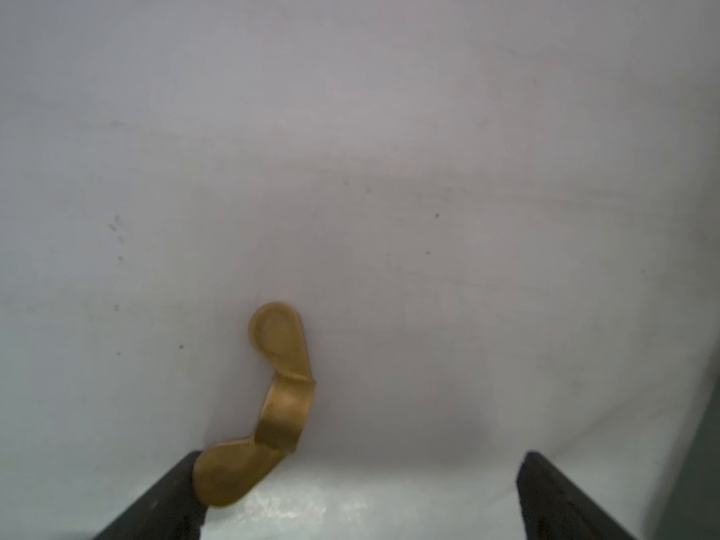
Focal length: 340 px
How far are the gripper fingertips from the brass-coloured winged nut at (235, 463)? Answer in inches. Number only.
1.4
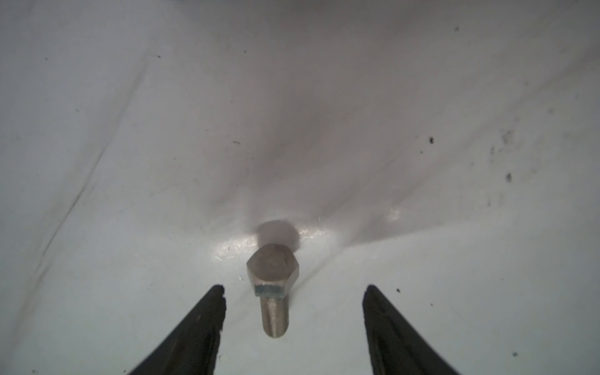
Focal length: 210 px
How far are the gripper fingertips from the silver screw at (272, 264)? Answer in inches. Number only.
0.7
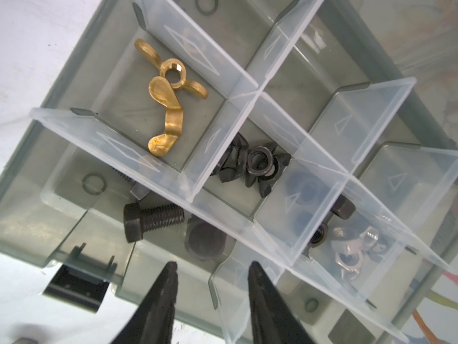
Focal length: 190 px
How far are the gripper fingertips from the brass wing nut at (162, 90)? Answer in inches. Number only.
4.1
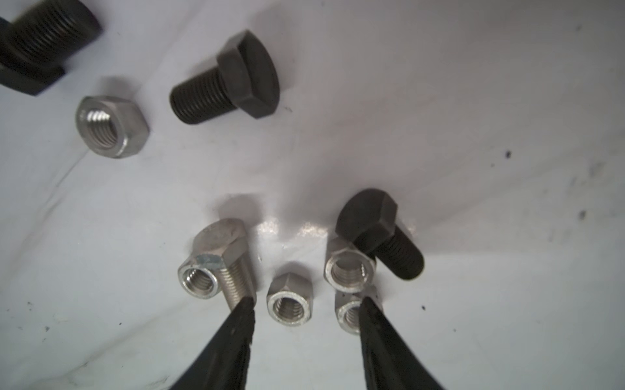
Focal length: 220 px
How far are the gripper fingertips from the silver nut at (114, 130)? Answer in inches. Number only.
4.5
